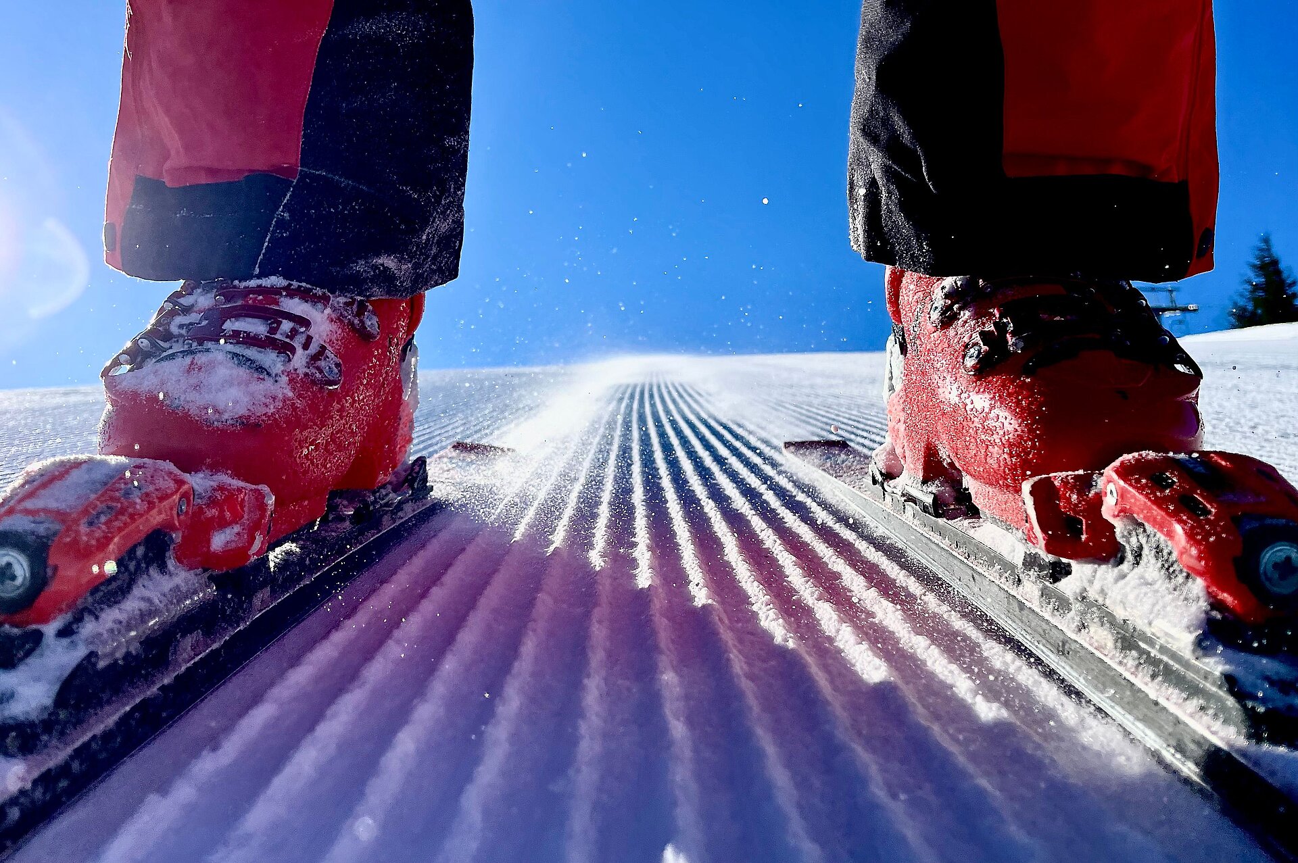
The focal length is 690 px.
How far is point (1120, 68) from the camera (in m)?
0.318
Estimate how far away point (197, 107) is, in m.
0.351
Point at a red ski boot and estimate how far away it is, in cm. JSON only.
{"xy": [269, 390], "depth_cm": 31.6}
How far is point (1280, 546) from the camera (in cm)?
20.8
